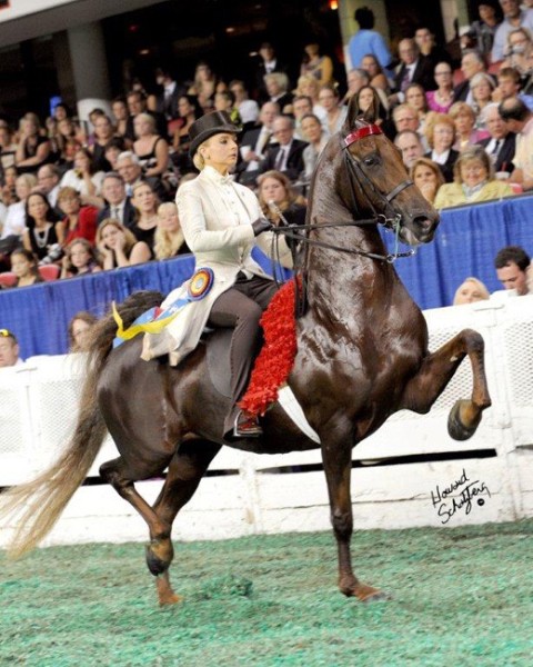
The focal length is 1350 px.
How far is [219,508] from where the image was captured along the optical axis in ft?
31.1

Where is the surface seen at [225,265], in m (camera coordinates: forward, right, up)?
(7.20, -0.22, 0.36)

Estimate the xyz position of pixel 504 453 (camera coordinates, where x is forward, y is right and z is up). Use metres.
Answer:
(8.30, 1.46, -0.73)

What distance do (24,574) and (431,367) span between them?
3614mm

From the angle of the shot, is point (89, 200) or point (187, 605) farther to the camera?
point (89, 200)

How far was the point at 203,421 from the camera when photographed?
284 inches

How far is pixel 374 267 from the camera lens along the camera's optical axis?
6539 mm

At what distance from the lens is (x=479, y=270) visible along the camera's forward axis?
9.73 m

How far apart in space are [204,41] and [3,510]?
12522 millimetres

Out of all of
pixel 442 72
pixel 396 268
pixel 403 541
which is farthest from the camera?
pixel 442 72

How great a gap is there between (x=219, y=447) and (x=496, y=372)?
5.97ft

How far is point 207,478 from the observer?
376 inches

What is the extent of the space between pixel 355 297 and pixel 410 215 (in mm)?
547

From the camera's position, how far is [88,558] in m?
9.23

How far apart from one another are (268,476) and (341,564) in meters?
2.89

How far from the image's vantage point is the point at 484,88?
12055 mm

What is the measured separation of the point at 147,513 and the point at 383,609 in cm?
180

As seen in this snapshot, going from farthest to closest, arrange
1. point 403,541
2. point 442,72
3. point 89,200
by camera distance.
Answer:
point 89,200 > point 442,72 > point 403,541

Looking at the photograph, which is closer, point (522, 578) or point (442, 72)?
point (522, 578)

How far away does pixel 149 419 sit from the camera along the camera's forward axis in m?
7.49

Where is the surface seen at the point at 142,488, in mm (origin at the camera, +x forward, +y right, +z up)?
(9773, -896, -1121)

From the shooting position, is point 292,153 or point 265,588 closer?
point 265,588

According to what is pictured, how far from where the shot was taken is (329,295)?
6.60 m
